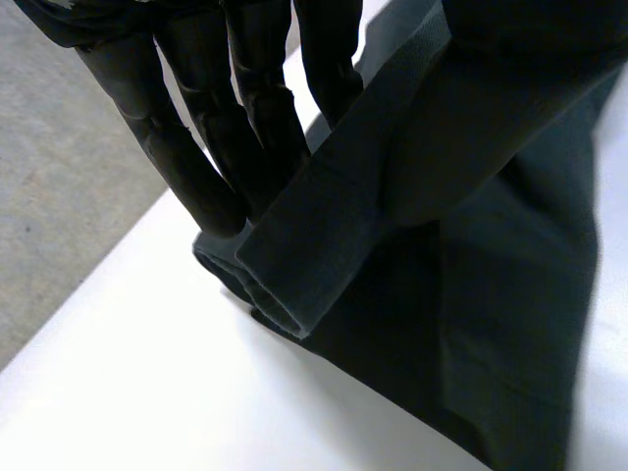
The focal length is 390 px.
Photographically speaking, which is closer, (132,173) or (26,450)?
(26,450)

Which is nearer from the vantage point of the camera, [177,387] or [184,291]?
[177,387]

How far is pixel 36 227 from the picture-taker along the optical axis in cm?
52.6

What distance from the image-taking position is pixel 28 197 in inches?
20.30

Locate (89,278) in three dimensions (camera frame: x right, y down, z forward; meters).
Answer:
(-0.333, 0.058, 0.566)

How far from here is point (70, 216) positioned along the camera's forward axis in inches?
21.60

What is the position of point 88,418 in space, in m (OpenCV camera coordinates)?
(-0.217, 0.172, 0.366)

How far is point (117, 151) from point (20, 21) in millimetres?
186

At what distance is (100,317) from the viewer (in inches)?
18.77

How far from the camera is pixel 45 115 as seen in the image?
51.3cm

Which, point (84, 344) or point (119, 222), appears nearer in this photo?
point (84, 344)

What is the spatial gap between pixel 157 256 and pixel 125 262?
73mm

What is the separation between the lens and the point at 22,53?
1.603ft

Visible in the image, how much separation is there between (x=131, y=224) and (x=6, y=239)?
6.17 inches

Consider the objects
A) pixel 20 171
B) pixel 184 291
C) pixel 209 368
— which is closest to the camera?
pixel 209 368

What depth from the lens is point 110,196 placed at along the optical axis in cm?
57.6

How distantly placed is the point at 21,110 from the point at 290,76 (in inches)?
15.06

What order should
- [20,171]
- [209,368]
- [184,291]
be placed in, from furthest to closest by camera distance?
[20,171]
[184,291]
[209,368]

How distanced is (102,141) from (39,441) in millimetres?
389

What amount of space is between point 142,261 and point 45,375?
6.78 inches

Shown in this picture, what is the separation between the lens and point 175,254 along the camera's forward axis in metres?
0.47

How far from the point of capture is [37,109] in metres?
0.51

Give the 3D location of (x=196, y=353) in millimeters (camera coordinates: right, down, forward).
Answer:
(-105, 102, 341)
